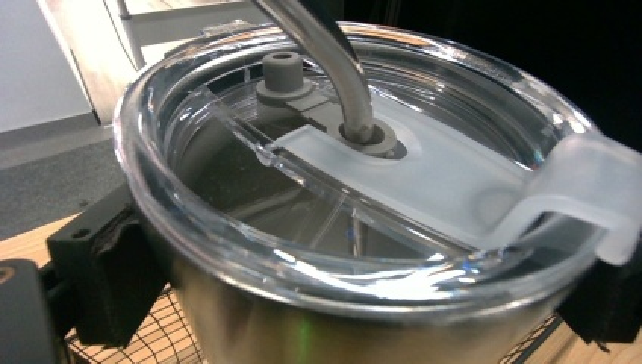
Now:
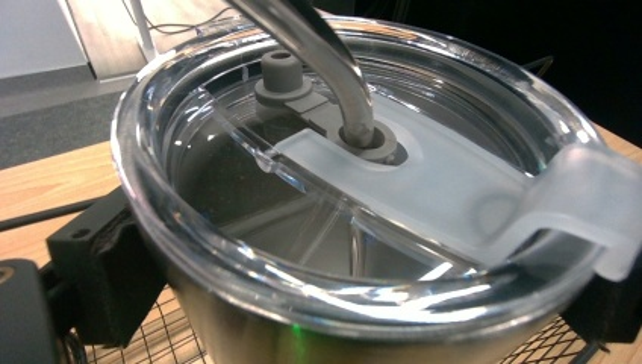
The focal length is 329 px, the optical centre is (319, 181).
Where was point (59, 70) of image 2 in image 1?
[66, 119]
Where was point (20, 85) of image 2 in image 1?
[29, 135]
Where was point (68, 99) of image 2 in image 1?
[74, 145]
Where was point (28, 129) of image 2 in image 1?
[36, 177]
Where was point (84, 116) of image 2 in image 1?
[89, 161]
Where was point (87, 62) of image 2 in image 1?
[92, 110]
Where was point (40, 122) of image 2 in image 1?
[47, 169]
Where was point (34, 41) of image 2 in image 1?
[43, 94]
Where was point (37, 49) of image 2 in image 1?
[45, 101]
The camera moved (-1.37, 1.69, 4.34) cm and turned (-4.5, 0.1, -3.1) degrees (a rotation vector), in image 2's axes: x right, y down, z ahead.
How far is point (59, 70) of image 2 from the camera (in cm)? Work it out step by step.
In image 1: (66, 119)
Lens distortion: small
Corrected for the turn = (66, 119) rotated by (4.5, -0.1, 3.1) degrees = (65, 78)
Shift in y = 78 - 70 = 8 px, too small to triangulate
Estimated depth ≈ 134.3 cm
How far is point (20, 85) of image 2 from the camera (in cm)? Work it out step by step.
In image 1: (29, 135)
Lens distortion: small
Corrected for the turn = (29, 135) rotated by (4.5, -0.1, 3.1) degrees = (27, 92)
Shift in x = 27 - 20 = 7 px, too small to triangulate
Estimated depth ≈ 128.9 cm
